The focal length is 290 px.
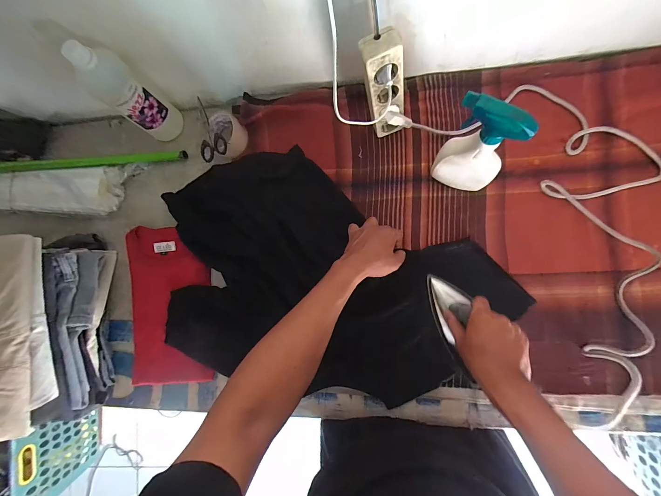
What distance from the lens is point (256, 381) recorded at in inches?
12.99

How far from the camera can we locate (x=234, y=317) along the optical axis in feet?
1.87

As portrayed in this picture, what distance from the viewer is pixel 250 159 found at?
58.5 centimetres

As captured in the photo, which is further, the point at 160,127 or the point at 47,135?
the point at 47,135

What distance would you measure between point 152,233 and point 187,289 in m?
0.16

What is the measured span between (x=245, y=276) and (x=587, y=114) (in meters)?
0.72

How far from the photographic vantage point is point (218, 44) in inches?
21.30

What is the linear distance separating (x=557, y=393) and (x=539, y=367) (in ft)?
0.15

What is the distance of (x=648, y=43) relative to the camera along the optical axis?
1.648ft

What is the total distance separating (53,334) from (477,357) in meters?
0.71

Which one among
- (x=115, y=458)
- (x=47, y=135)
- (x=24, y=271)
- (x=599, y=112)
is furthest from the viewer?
(x=115, y=458)

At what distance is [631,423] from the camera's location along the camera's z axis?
0.47m

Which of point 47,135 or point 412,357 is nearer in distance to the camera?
point 412,357

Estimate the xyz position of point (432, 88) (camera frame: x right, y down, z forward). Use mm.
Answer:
(206, -320, 577)

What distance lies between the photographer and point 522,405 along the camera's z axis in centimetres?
36.3

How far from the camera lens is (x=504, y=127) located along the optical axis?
0.36 m

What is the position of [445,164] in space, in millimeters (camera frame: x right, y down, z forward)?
(197, -142, 490)

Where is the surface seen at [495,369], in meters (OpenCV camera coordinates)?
(0.226, 0.167, 0.391)

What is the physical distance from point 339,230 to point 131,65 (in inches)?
19.65

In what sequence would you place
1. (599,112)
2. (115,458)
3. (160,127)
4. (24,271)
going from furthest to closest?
(115,458), (160,127), (599,112), (24,271)

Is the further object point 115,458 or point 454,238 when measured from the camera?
point 115,458

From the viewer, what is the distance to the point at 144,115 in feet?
1.89

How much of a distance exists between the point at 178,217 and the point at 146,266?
0.13m
